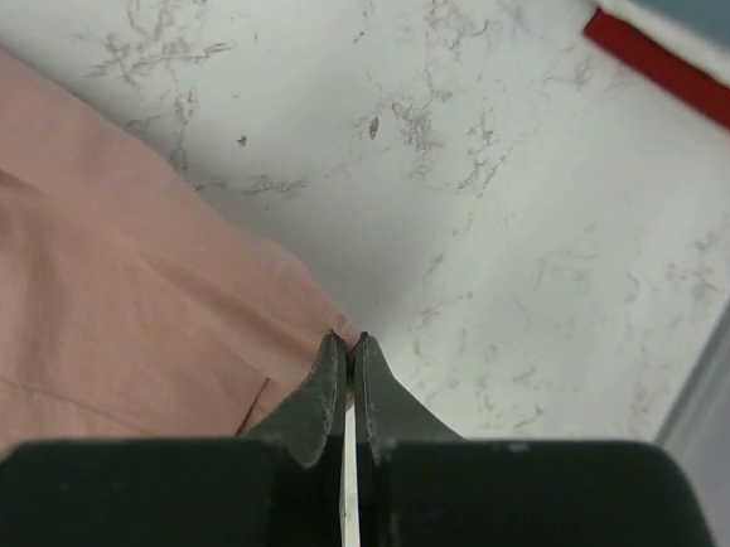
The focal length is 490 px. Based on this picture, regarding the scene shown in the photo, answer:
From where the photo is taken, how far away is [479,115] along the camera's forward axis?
31.6 centimetres

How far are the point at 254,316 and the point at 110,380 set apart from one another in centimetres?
11.5

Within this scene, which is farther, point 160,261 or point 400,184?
point 400,184

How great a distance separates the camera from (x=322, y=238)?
1.000ft

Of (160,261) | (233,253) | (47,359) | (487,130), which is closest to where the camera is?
(233,253)

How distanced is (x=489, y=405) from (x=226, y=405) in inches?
6.66

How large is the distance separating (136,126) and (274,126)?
0.080m

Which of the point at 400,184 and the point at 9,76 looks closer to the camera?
the point at 9,76

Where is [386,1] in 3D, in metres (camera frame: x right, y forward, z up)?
(0.013, 0.304, 0.167)

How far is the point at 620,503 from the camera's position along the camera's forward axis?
0.103 feet

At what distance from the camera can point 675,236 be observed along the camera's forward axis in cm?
33.9

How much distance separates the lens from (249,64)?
0.294 metres

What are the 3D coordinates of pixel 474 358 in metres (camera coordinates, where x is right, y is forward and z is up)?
(0.072, 0.322, -0.056)

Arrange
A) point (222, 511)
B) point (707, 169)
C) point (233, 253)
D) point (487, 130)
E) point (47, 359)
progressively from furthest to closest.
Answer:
1. point (707, 169)
2. point (487, 130)
3. point (47, 359)
4. point (233, 253)
5. point (222, 511)

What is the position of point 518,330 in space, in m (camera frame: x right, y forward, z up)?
(0.102, 0.326, -0.038)

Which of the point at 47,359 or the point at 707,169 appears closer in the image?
the point at 47,359

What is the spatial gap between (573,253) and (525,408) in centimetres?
10.9

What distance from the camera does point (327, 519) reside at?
0.171ft

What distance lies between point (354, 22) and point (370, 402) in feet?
0.899

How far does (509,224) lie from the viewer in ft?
1.056

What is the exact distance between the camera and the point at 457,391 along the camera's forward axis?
0.322 meters

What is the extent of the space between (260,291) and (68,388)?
14.7cm

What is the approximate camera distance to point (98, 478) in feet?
0.106
